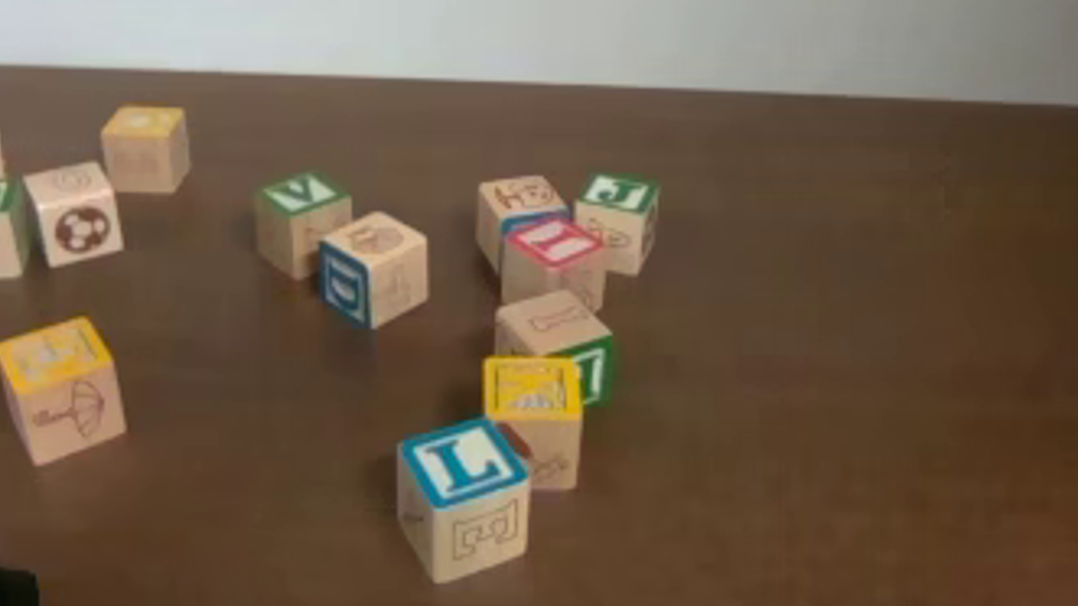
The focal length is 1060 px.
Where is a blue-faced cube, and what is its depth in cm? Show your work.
Location: (372, 255)
Edges: (325, 292), (426, 247)
Size in the image = √((426 − 325)² + (292 − 247)²) = 111 px
Physical size ≈ 4.4 cm
Depth = focal length × physical size ÷ size in the image = 1060 × 4.4 ÷ 111 = 42.0 cm
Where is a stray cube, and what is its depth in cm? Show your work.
Location: (464, 503)
Edges: (442, 432), (487, 568)
Size in the image = √((487 − 442)² + (568 − 432)²) = 143 px
Physical size ≈ 4.1 cm
Depth = focal length × physical size ÷ size in the image = 1060 × 4.1 ÷ 143 = 30.4 cm
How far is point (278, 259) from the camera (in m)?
0.443
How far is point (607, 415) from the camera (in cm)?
37.3
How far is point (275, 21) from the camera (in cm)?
60.5
